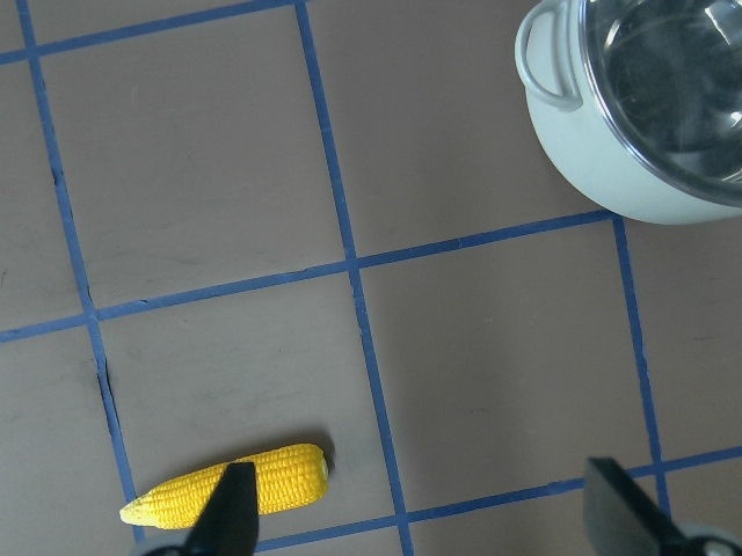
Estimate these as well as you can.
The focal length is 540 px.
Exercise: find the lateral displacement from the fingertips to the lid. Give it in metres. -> right 0.220
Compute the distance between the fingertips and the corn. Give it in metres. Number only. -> 0.310
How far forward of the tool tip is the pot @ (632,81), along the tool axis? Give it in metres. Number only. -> 0.292
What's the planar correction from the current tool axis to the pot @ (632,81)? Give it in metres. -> right 0.196 and up 0.188
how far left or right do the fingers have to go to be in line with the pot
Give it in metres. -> right 0.196
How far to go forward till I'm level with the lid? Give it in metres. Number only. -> 0.294
